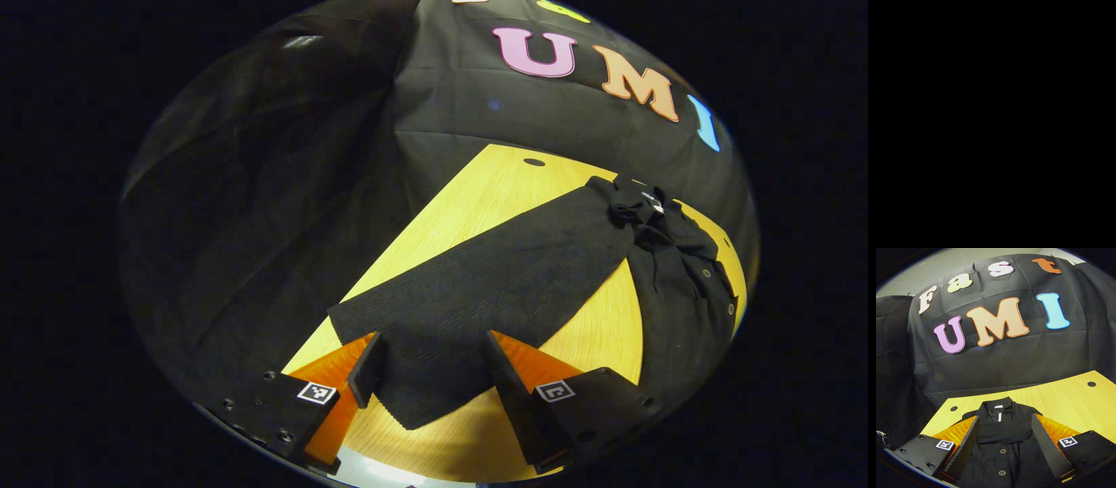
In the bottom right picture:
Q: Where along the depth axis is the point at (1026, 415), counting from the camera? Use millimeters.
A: About 401 millimeters.
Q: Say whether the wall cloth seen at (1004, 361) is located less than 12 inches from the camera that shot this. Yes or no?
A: no
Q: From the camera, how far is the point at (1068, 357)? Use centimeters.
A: I'd say 63.6 centimeters.
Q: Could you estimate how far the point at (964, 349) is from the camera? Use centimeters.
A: 78.9 centimeters.
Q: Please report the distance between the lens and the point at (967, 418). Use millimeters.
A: The camera is 473 millimeters from the point at (967, 418).
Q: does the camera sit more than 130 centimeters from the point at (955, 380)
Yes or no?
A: no
